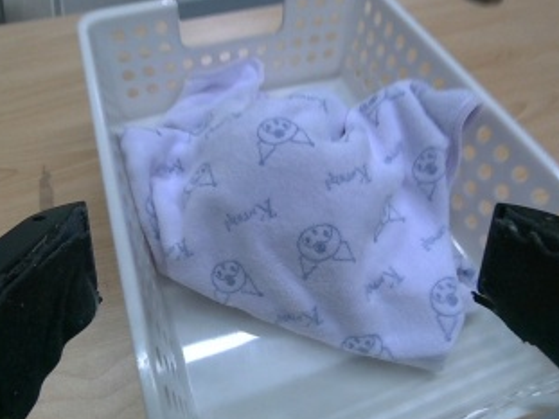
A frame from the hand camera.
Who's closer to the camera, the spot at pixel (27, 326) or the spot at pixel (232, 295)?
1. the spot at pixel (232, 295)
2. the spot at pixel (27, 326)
2
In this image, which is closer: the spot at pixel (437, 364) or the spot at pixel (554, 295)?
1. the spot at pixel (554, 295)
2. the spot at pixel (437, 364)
1
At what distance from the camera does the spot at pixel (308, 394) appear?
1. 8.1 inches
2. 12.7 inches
1
